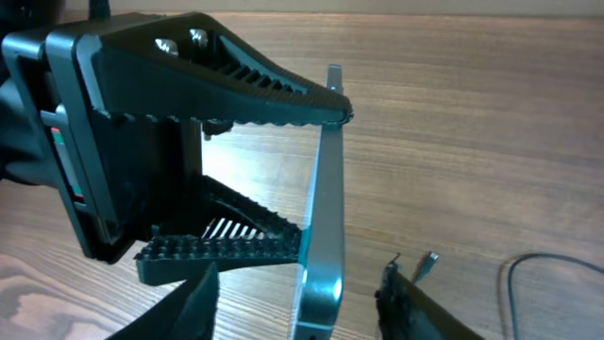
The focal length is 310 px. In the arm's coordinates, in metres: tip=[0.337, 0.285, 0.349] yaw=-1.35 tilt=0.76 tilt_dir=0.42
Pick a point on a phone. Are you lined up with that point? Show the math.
Phone: pixel (323, 235)
Spot straight below the gripper: (348, 270)
Gap right in the image ≈ 0.012 m, ignoring height (the point only appears left of the landing spot because of the viewpoint)
Gap up in the image ≈ 0.011 m
Image right, in the arm's axes = (cos(yaw), sin(yaw)) = (cos(-1.35), sin(-1.35)) = (0.219, -0.976)
Image up, in the arm's axes = (-sin(yaw), cos(yaw)) = (0.976, 0.219)
Move = gap right * image right + gap up * image up = 0.012 * (0.219, -0.976) + 0.011 * (0.976, 0.219) = (0.013, -0.009) m
Goal = tip + move = (0.337, 0.285) + (0.013, -0.009) = (0.350, 0.276) m
Distance to move = sqrt(0.013^2 + (-0.009)^2) = 0.016 m
Lined up (within 0.02 m)? 0.016 < 0.02, so yes
